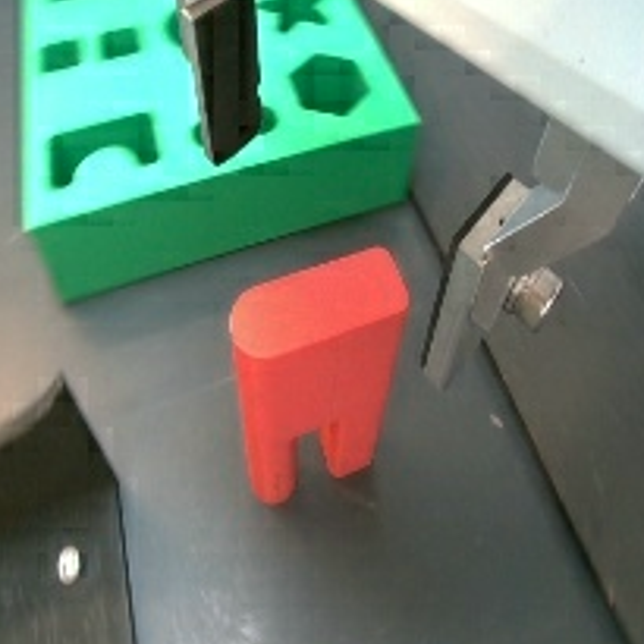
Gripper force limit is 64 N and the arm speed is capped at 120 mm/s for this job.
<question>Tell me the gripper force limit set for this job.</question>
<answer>The gripper force limit is 64 N.</answer>
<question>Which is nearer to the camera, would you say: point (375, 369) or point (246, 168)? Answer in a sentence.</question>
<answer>Point (375, 369) is in front.</answer>
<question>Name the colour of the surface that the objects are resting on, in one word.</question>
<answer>Grey</answer>
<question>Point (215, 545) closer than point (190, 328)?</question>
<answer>yes</answer>
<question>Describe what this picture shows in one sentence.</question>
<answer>A red piece with a slot at its lower end stands on a dark grey surface between gripper fingers, with a green block of shaped holes behind it.</answer>
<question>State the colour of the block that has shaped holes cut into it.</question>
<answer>The block with the shaped holes is green.</answer>
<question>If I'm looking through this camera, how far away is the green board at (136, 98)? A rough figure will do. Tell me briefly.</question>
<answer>30 centimetres.</answer>
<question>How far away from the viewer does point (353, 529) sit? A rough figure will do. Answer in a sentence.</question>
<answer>Point (353, 529) sits about 24 centimetres away.</answer>
